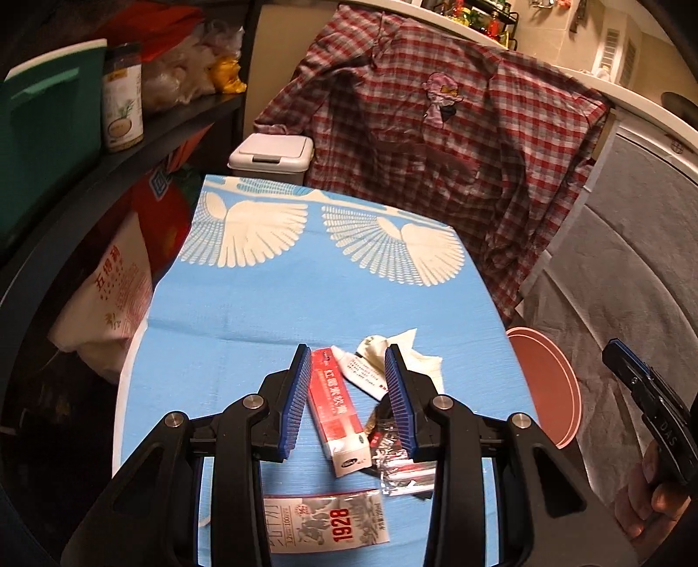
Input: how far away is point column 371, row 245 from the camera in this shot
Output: ~42.4 cm
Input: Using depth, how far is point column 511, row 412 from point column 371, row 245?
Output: ~31.8 cm
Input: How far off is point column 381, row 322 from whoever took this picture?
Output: ~32.3 cm
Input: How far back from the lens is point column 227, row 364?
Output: ~23.8 cm
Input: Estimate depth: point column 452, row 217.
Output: ~70.8 cm
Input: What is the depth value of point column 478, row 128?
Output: ~52.8 cm
